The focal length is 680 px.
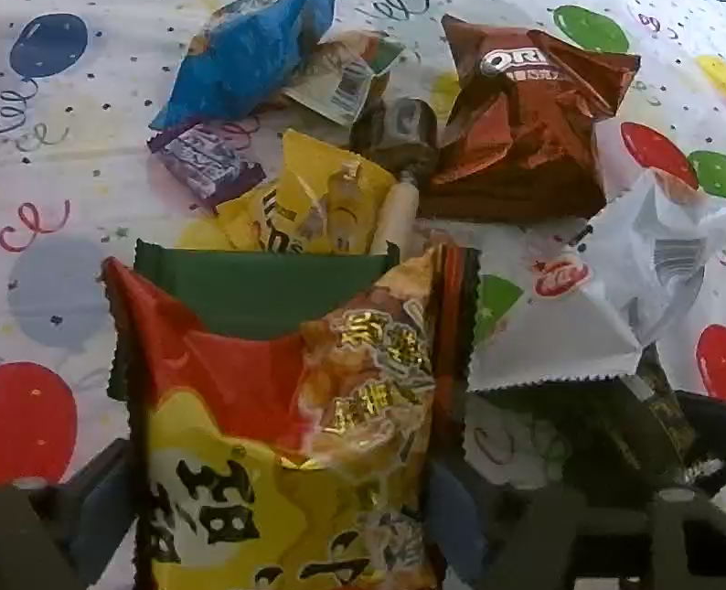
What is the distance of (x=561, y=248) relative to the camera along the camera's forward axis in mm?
262

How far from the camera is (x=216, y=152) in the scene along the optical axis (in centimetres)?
25.0

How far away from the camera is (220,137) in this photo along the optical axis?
266 millimetres

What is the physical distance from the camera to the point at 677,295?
0.229 m

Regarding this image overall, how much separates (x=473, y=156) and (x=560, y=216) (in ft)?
0.141

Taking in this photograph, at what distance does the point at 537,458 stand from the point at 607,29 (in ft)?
0.891

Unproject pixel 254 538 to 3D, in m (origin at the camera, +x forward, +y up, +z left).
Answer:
(0.129, -0.048, 0.021)

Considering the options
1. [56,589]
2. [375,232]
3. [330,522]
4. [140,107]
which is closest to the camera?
[56,589]

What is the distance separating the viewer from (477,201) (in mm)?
255

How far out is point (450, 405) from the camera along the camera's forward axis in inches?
5.67

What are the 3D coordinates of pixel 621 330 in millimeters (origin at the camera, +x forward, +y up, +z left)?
(183, -10, -73)

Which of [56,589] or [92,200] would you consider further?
[92,200]

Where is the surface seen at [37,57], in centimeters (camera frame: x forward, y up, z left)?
(28.0, 11.3, 15.0)

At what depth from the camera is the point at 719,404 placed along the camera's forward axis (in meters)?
0.190

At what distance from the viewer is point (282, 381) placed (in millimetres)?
145

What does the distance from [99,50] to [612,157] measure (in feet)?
0.794

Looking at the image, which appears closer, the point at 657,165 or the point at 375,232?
the point at 375,232

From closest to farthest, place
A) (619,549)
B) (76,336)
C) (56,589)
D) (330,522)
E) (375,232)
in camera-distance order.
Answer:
(56,589) < (619,549) < (330,522) < (76,336) < (375,232)

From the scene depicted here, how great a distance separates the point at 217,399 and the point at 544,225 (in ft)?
0.573

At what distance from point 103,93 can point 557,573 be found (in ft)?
0.882

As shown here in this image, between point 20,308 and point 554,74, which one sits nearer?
point 20,308

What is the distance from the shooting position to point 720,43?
1.273ft
